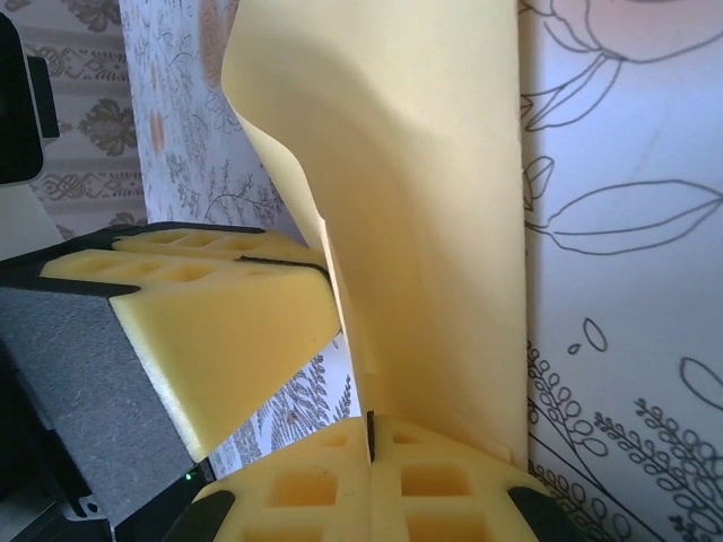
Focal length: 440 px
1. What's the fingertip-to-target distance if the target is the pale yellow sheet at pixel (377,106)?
2.6 inches
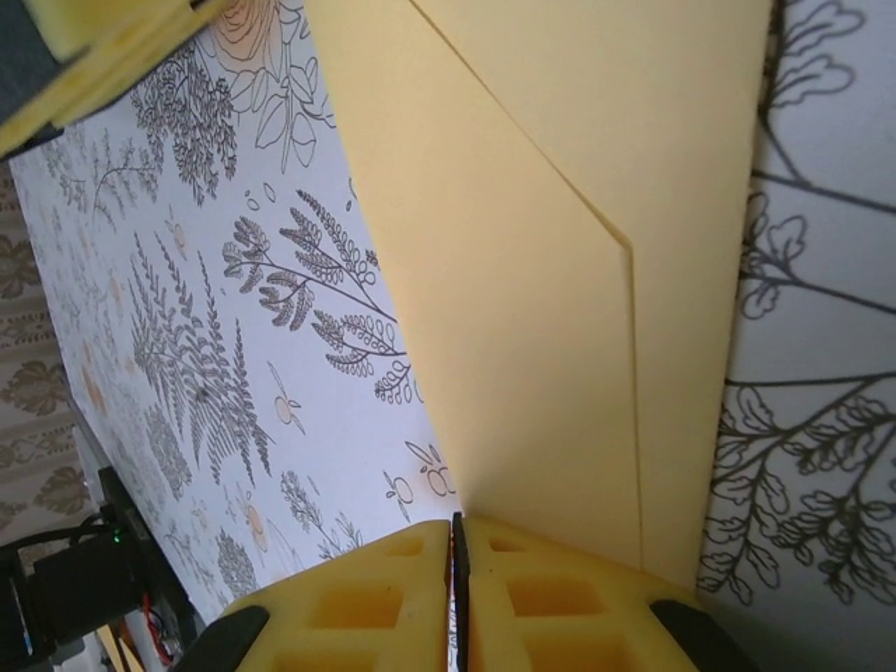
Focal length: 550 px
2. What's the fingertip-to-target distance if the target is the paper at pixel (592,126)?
2.7 inches
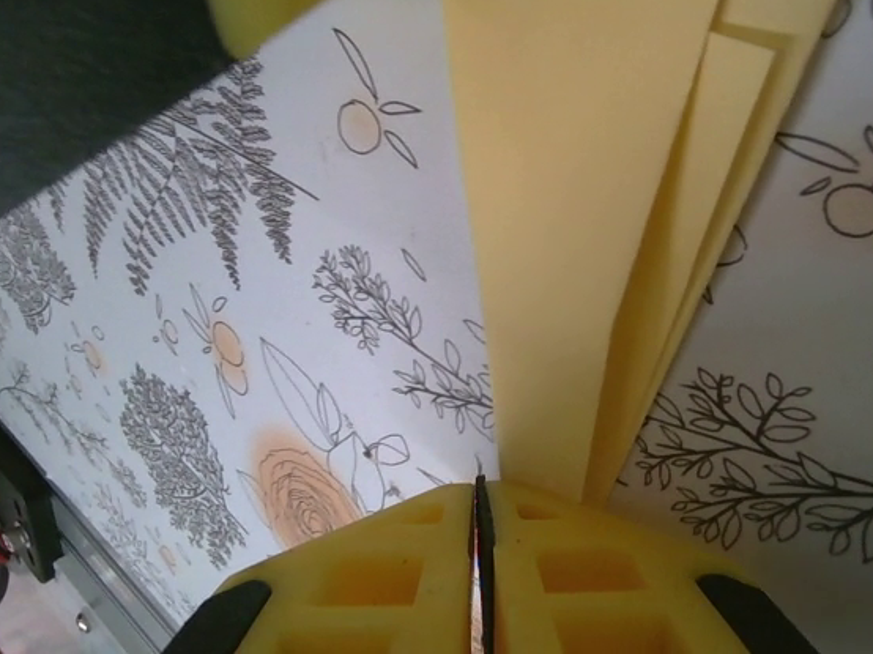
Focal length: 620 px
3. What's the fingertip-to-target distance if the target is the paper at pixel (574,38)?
2.7 inches
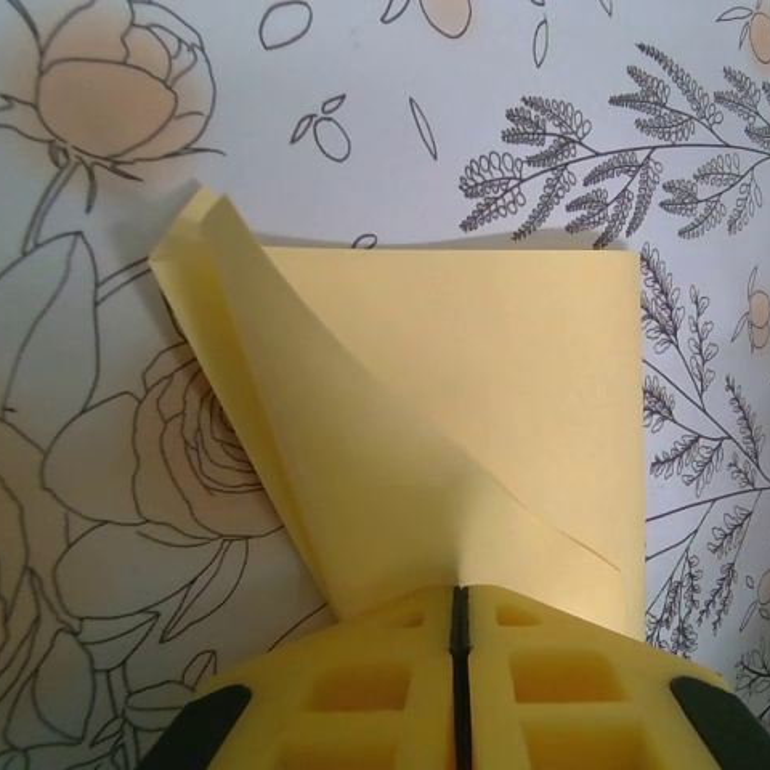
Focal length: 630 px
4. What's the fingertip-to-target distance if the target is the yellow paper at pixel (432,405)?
1.3 inches
